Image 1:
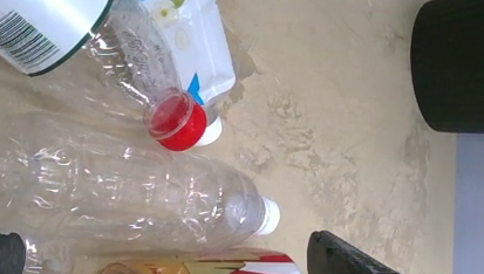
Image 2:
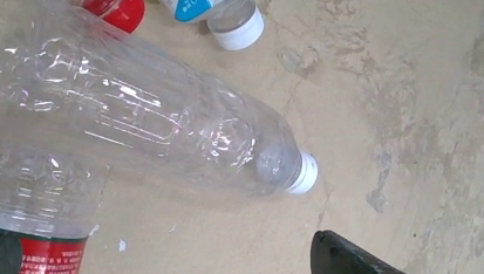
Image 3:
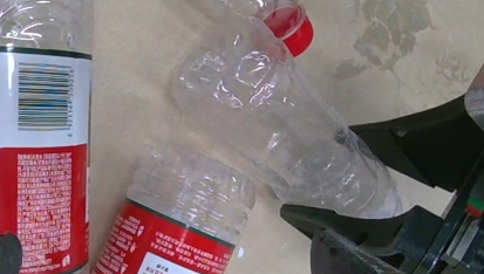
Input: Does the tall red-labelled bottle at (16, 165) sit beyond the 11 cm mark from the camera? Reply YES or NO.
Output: YES
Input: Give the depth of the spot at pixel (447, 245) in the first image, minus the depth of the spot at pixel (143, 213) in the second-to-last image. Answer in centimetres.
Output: 46.0 cm
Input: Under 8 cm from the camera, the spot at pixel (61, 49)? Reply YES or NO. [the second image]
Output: NO
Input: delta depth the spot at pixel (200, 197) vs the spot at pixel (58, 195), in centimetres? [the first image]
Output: 6.9 cm
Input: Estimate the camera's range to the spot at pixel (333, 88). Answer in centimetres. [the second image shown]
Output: 42.1 cm
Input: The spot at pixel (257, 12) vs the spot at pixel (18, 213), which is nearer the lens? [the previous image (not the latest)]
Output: the spot at pixel (18, 213)
